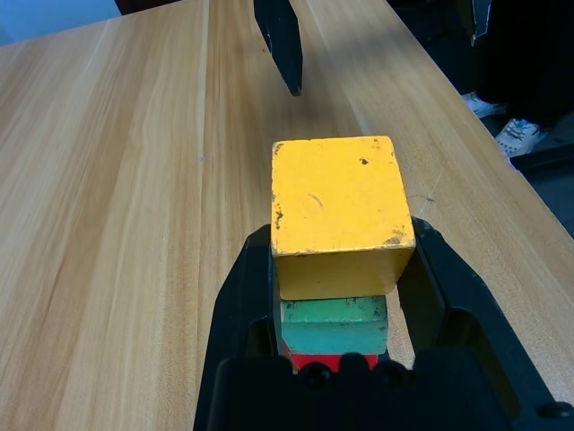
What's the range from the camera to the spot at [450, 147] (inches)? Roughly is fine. 10 in
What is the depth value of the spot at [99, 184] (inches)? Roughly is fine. 12 in
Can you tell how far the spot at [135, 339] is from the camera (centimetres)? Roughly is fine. 21 cm
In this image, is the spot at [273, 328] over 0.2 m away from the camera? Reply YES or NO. NO
